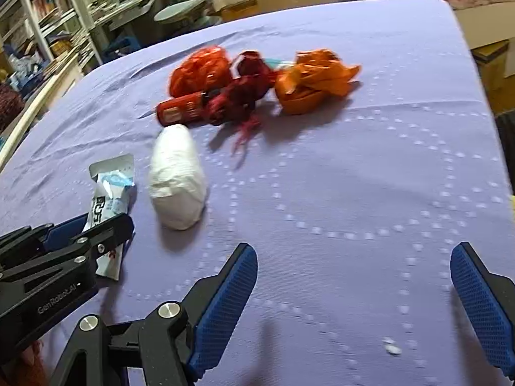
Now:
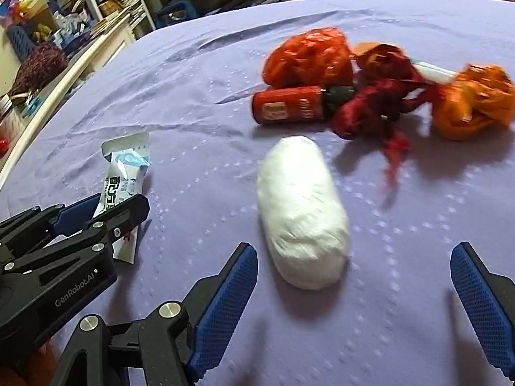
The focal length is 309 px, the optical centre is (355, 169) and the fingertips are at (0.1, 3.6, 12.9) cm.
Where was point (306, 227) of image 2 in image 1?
[164, 175]
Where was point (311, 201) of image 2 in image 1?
[170, 160]
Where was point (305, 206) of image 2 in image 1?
[166, 163]
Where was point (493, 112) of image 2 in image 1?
[317, 85]
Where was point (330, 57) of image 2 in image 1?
[209, 68]
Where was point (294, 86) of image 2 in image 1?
[186, 94]
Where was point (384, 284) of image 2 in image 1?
[225, 219]
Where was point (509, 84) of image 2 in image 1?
[335, 61]
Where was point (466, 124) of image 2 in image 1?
[293, 97]
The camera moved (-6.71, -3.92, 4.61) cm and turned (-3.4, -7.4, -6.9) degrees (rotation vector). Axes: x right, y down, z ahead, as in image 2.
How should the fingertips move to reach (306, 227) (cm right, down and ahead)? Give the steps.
In image 1: (164, 175)
Lens distortion: too large to triangulate
Depth ≈ 11.5 cm
Right of the camera = (x - centre x) * depth / focal length = (306 - 355) * 11.5 / 309 = -1.8 cm
Down from the camera = (y - centre y) * depth / focal length = (227 - 169) * 11.5 / 309 = 2.2 cm
Offset = (right, down, depth) - fingertips = (-1.8, 2.2, 11.5) - (0.1, 3.6, 12.9) = (-1.9, -1.4, -1.4) cm
Between the fingers? maybe
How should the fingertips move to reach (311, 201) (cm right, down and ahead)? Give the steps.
In image 1: (170, 160)
Lens distortion: too large to triangulate
Depth ≈ 12.0 cm
Right of the camera = (x - centre x) * depth / focal length = (311 - 355) * 12.0 / 309 = -1.7 cm
Down from the camera = (y - centre y) * depth / focal length = (201 - 169) * 12.0 / 309 = 1.2 cm
Offset = (right, down, depth) - fingertips = (-1.7, 1.2, 12.0) - (0.1, 3.6, 12.9) = (-1.8, -2.4, -0.9) cm
Between the fingers? no
